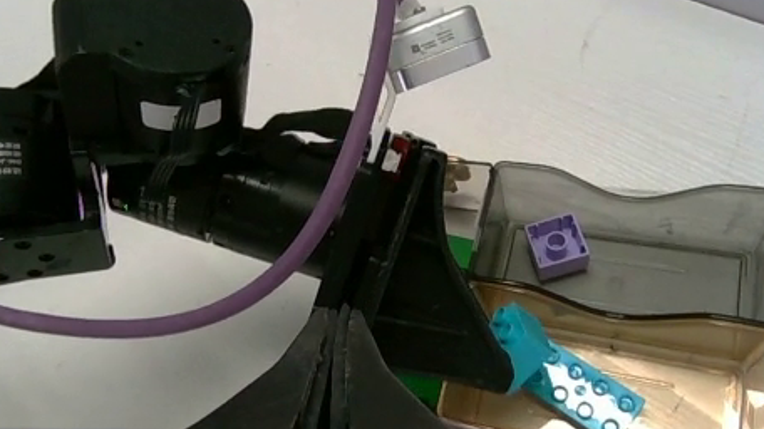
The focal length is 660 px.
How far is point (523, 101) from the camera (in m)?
0.482
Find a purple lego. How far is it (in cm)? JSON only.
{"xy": [558, 243], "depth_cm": 42.0}
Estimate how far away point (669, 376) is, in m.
0.383
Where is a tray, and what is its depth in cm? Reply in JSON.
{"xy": [707, 377], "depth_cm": 37.8}
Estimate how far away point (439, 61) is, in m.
0.266
